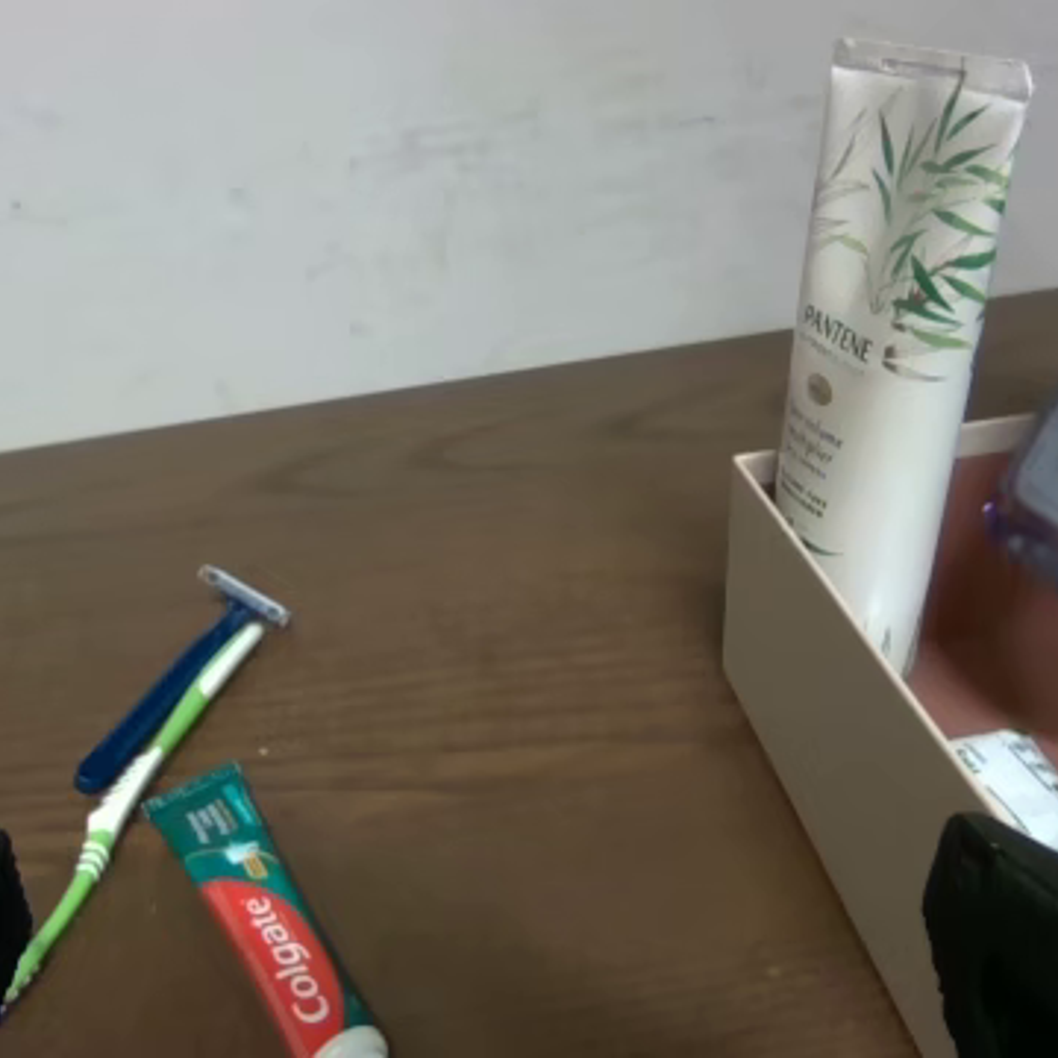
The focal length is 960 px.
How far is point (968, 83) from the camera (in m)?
0.212
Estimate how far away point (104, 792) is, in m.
0.342
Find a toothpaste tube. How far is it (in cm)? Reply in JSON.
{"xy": [213, 824], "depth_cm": 30.9}
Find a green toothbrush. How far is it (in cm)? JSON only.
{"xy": [113, 809], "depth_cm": 32.2}
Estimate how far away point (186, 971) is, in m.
0.279
